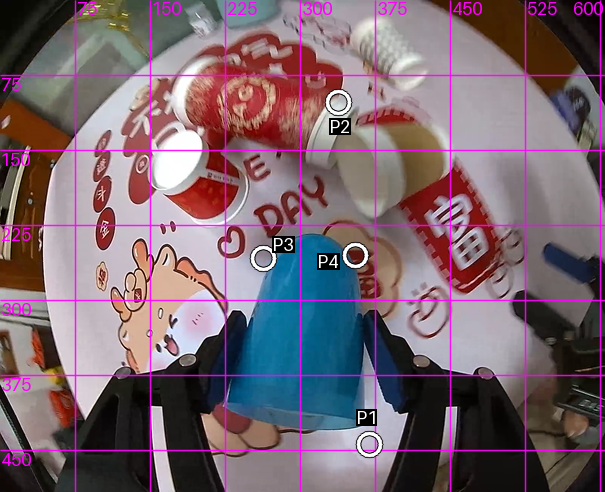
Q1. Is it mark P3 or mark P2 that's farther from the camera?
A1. mark P3

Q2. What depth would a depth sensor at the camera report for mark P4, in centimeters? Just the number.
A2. 19.7

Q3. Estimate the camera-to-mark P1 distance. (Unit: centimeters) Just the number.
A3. 17.0

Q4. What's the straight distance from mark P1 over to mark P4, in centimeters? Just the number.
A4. 19.3

